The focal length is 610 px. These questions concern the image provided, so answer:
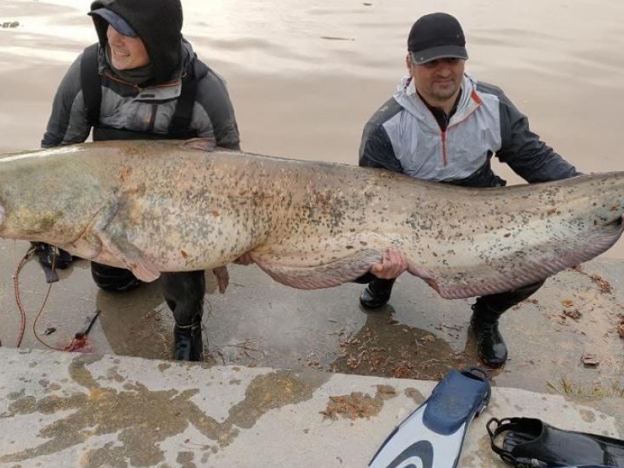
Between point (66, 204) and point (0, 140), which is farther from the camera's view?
point (0, 140)

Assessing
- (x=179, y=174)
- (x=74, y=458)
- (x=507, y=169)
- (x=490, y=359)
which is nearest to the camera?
(x=74, y=458)

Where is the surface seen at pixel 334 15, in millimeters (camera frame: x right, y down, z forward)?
(369, -3581, 9881)

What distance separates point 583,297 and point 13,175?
3.41 m

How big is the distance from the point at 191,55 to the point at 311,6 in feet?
24.6

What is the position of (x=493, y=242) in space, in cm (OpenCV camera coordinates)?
(92, 4, 303)

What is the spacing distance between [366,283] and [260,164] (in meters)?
1.27

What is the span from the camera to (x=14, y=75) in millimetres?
7443

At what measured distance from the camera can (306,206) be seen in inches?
119

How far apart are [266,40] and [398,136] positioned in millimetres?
6129

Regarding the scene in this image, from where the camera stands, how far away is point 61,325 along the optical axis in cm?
360

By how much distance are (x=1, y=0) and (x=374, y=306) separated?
8.66 m

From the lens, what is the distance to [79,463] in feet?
7.74

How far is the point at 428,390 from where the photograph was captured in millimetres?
2703

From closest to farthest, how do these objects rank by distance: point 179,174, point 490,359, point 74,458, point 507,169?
point 74,458, point 179,174, point 490,359, point 507,169

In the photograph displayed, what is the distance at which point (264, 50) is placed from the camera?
8.62m

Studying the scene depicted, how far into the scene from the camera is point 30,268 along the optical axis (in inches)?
155

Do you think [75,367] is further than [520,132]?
No

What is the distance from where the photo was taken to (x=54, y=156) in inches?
111

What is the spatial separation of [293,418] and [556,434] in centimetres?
107

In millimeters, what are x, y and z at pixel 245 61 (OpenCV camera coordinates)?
(-901, -2361, 8278)

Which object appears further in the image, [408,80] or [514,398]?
[408,80]

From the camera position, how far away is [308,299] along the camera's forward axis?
3897 millimetres
